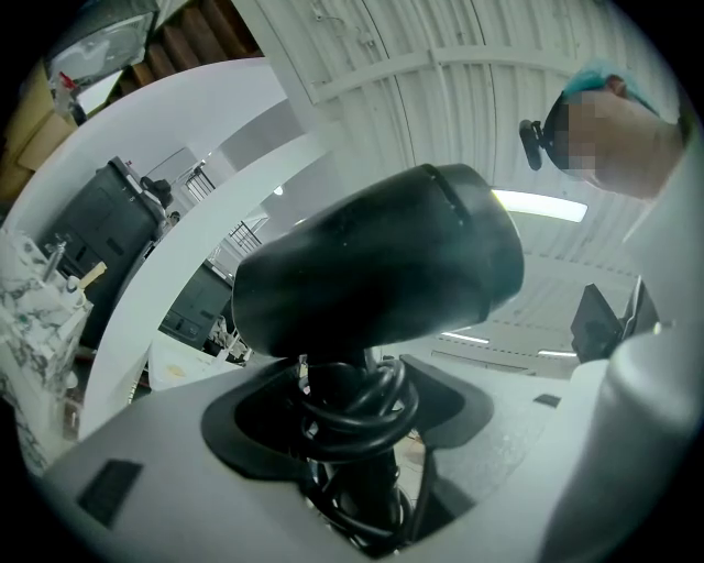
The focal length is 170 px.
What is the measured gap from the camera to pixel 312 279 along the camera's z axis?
0.076 meters

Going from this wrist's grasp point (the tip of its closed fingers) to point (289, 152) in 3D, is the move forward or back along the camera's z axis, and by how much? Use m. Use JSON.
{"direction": "forward", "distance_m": 0.794}

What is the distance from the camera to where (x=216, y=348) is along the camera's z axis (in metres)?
1.243

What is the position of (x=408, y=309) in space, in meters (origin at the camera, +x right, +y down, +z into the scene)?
(0.025, 0.013, 0.069)

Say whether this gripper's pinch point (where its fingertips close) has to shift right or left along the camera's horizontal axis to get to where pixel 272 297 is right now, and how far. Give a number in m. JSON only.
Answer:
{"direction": "left", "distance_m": 0.050}

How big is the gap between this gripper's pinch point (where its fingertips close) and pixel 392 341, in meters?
0.038

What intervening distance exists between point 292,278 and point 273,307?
0.065ft

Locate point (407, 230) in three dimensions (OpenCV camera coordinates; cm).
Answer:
(2.3, -2.0, 6.4)

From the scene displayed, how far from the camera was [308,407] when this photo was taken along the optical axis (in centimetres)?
8.4

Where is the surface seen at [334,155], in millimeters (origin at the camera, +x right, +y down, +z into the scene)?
(-147, -1106, 1281)

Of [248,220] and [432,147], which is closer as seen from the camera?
[432,147]

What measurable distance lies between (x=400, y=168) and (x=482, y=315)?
176.4cm

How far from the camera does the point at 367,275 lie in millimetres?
70

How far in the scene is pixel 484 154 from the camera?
0.934 m

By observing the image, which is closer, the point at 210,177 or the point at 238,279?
the point at 238,279

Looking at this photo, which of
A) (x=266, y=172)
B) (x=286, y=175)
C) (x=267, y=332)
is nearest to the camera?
(x=267, y=332)

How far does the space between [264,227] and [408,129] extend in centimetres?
663.1

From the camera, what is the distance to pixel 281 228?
20.756 feet

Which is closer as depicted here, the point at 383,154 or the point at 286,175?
the point at 286,175

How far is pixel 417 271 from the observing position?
0.211 ft

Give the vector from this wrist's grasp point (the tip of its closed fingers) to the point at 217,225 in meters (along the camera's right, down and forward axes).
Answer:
(-0.656, -0.310, 0.544)

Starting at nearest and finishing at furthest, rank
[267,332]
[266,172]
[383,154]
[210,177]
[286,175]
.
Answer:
[267,332] → [266,172] → [286,175] → [383,154] → [210,177]

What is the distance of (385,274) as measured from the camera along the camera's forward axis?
0.222ft

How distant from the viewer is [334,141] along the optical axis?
122.8 cm

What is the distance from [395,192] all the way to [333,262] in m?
0.042

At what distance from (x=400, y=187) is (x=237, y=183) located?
3.231ft

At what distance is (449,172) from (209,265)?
1286 millimetres
